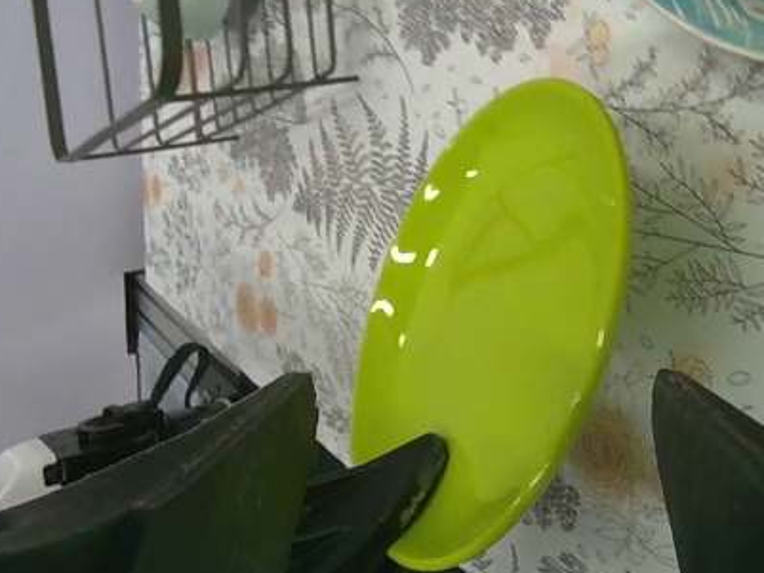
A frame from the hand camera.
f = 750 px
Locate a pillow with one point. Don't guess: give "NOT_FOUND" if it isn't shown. NOT_FOUND
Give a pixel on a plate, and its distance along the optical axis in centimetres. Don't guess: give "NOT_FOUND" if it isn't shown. (498, 303), 25cm
